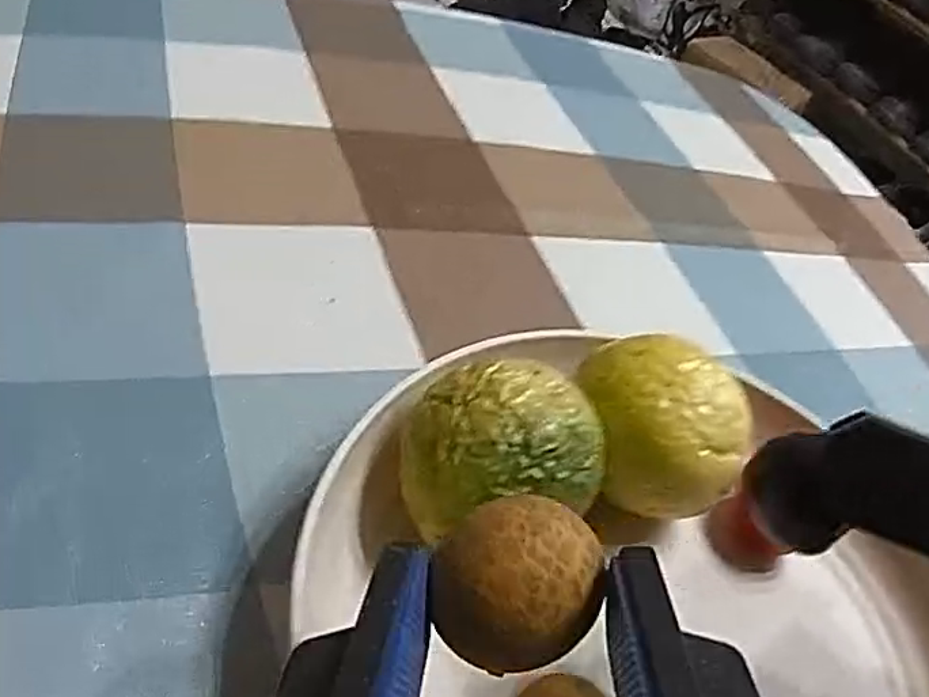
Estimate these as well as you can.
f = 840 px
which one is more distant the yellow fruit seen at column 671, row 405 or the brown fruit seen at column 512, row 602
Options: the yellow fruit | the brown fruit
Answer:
the yellow fruit
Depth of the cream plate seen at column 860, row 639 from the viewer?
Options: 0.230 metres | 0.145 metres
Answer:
0.230 metres
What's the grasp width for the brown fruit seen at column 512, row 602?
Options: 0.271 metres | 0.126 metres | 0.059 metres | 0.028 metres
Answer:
0.028 metres
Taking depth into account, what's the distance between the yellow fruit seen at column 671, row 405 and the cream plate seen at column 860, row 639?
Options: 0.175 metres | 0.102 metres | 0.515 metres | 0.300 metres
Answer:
0.102 metres
